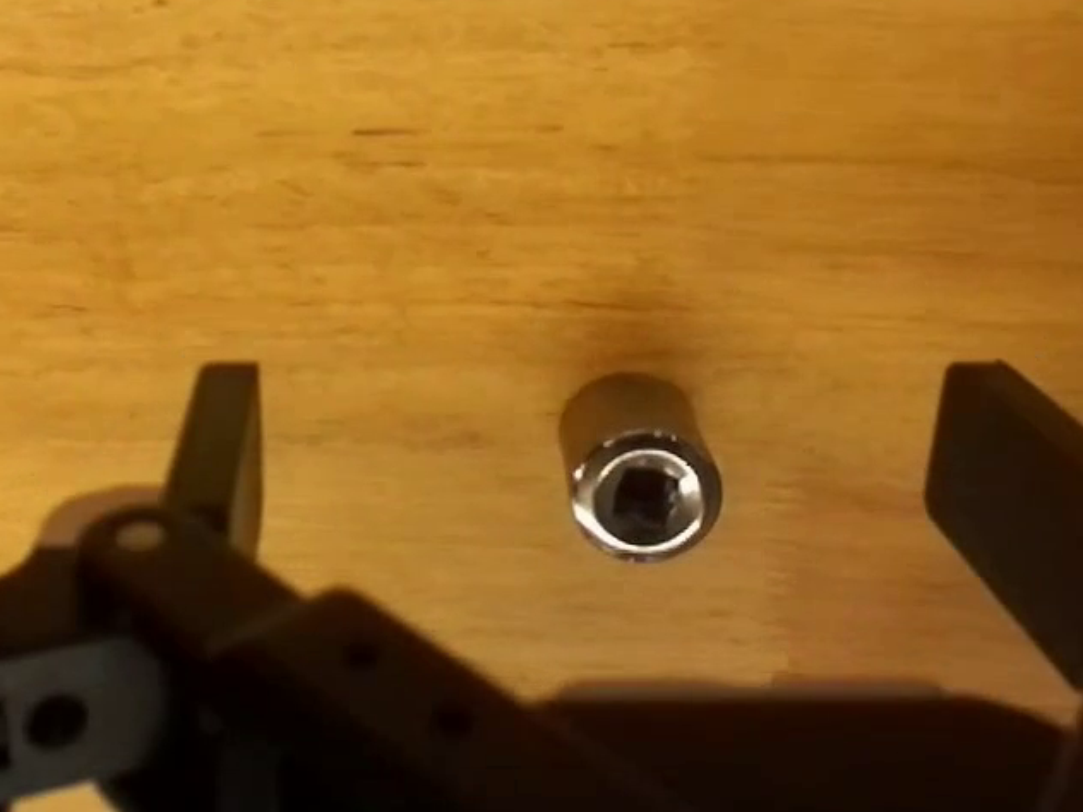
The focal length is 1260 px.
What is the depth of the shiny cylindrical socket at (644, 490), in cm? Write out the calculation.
Physical size ≈ 3.6 cm
Edges: (625, 373), (656, 561)
Size in pixels = sqrt((656 - 625)^2 + (561 - 373)^2) = 191 px
Depth = focal length * physical size / size in pixels = 1260 * 3.6 / 191 = 23.7 cm
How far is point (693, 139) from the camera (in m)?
0.231
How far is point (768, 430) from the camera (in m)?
0.247
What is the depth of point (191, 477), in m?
0.127
